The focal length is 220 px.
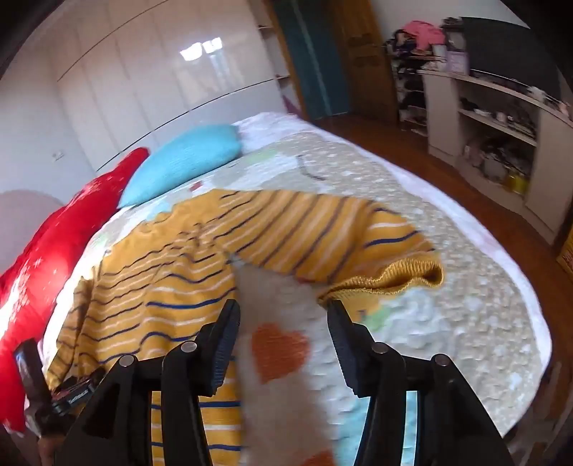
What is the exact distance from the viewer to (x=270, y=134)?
72.5 cm

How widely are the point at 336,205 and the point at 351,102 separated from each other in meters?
3.169

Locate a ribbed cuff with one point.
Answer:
(390, 280)

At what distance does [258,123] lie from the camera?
38.29 inches

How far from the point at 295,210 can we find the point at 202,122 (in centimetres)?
194.0

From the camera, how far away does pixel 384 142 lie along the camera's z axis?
5.375 ft

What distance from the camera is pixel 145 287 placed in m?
0.296

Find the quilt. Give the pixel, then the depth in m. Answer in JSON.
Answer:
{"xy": [447, 322], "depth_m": 0.148}

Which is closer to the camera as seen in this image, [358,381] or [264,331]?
[358,381]

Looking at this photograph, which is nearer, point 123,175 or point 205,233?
point 205,233

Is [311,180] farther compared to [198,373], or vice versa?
[311,180]

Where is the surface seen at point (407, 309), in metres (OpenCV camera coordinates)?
(0.114, 0.057, 0.172)

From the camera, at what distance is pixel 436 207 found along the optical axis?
9.53 inches

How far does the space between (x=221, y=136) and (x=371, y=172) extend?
1.406 ft

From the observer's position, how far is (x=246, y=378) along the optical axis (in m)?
0.170

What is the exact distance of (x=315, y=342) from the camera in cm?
17.9

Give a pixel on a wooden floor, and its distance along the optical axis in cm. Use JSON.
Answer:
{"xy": [447, 186], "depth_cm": 102.1}

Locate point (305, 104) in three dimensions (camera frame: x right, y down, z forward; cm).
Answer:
(30.3, -193.1, 251.7)

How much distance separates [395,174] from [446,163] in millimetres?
1400

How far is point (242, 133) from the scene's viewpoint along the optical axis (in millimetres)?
894
